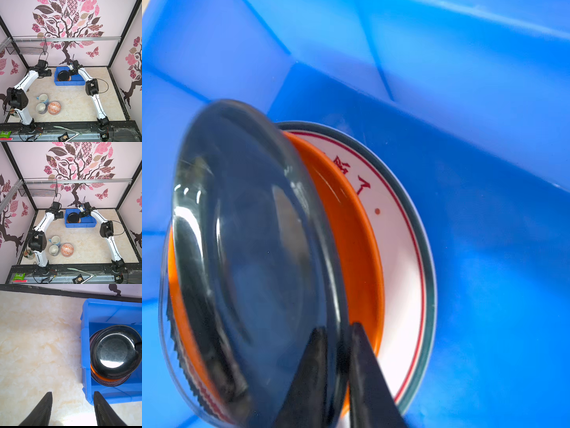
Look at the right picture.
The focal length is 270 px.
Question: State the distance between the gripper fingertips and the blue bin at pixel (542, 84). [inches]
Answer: 4.1 in.

